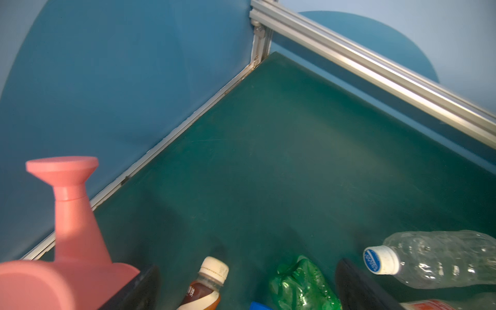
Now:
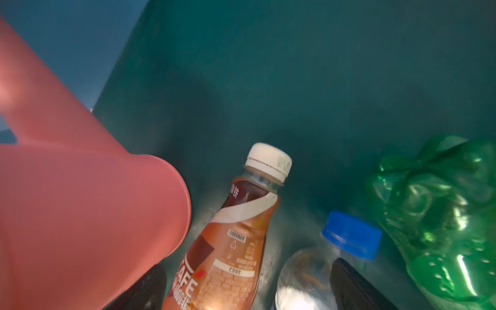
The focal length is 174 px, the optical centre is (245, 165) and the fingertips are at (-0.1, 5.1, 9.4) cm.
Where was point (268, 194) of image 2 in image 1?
[213, 292]
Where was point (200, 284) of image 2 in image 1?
out of view
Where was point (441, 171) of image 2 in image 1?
[294, 275]
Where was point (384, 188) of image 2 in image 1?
[277, 285]
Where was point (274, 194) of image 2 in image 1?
[217, 292]
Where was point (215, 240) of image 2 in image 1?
out of view
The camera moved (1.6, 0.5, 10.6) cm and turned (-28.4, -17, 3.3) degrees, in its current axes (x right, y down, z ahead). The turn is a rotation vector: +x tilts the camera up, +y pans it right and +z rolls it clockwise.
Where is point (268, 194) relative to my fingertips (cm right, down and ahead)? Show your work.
In image 1: (213, 292)
Lens distortion: small
With the camera's turn undone = (213, 292) rotated by (28.4, 17, -3.3) degrees = (271, 188)
Parallax in y = 188 - 194 = -6 px, too small to triangulate
Depth ≈ 10.9 cm
Right of the camera = (x - centre x) × depth / focal length = (268 - 245) × 10.9 / 174 = 1.4 cm
Down from the camera = (y - centre y) × depth / focal length = (194 - 165) × 10.9 / 174 = 1.8 cm
Offset = (right, down, depth) - fingertips = (1.4, 1.8, 10.9) - (-0.1, 5.1, 9.4) = (1.5, -3.3, 1.5) cm
Would the fingertips close on that exact spot? no
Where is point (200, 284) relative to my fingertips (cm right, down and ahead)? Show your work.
In image 1: out of view, so can't triangulate
Depth ≈ 9.8 cm
Right of the camera ≈ -2.5 cm
Down from the camera ≈ 6.2 cm
Offset = (right, down, depth) - fingertips = (-2.5, 6.2, 9.8) - (-0.1, 5.1, 9.4) = (-2.4, 1.1, 0.4) cm
Would the fingertips close on that exact spot? maybe
